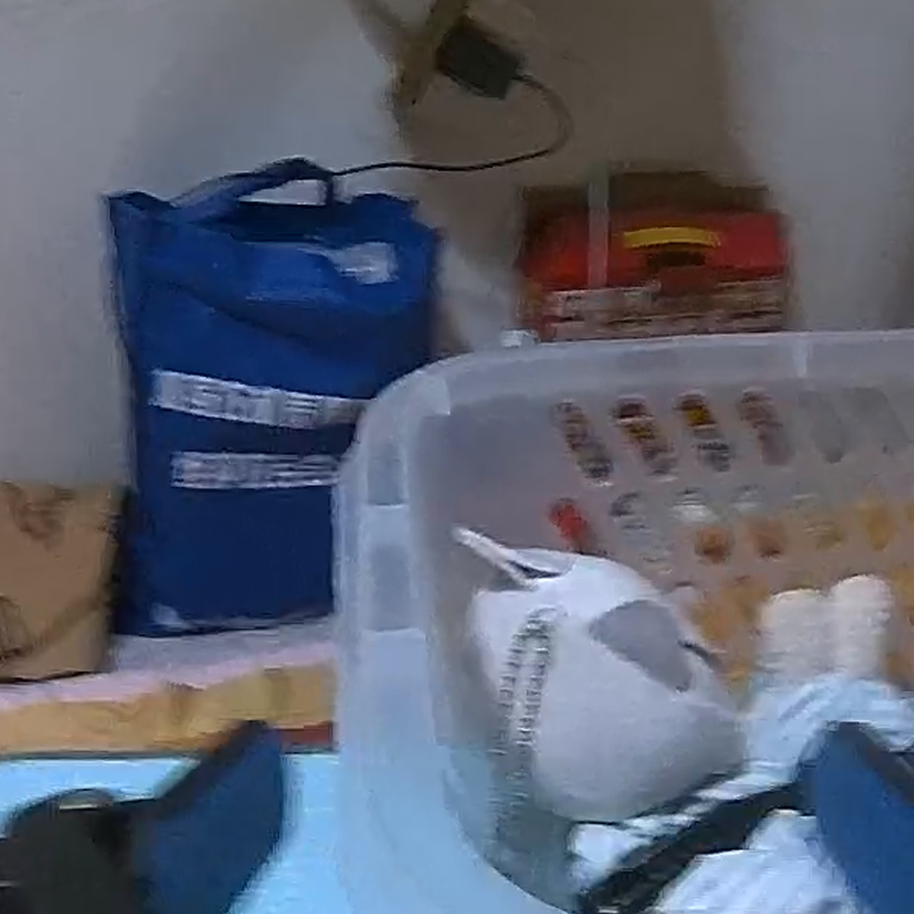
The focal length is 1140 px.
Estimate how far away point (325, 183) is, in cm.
93.0
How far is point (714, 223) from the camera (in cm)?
108.4
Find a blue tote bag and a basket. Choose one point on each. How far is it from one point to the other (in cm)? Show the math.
Blue tote bag: at (263, 321), depth ≈ 83.5 cm
Basket: at (739, 472), depth ≈ 29.9 cm
Difference in the image plane ≈ 29.2 cm
Depth difference = 83.5 − 29.9 = 53.6 cm
Total distance = √(difference in the image plane² + depth difference²) = √(29.2² + 53.6²) = 61.0 cm
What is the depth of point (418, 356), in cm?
90.3
